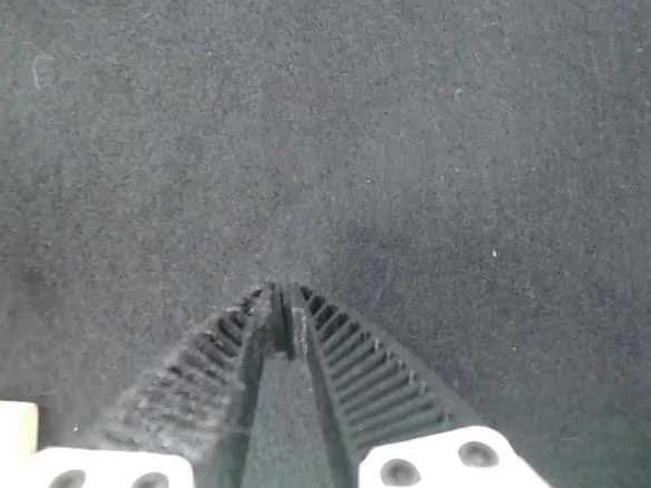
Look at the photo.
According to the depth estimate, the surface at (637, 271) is fifteen centimetres from the camera.
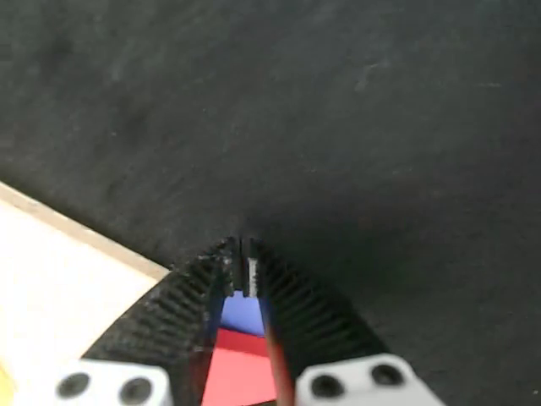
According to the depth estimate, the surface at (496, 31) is eleven centimetres from the camera.
